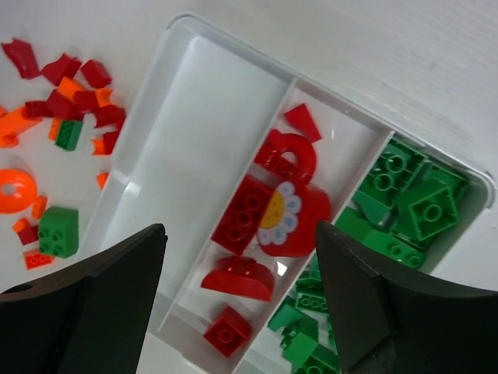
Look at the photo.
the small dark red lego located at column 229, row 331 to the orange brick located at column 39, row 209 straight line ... 0.23 meters
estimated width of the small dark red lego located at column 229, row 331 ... 0.03 meters
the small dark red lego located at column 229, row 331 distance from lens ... 0.29 meters
